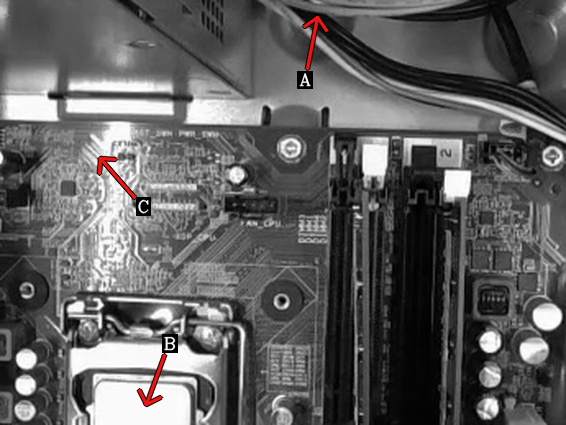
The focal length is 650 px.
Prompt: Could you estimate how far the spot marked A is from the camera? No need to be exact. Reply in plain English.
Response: About 0.17 meters.

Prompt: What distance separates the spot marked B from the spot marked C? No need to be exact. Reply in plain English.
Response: It's about 0.07 meters.

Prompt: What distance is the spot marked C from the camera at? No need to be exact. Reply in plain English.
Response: 0.19 meters from the camera.

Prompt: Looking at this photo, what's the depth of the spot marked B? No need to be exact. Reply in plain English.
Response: Its depth is about 0.19 meters.

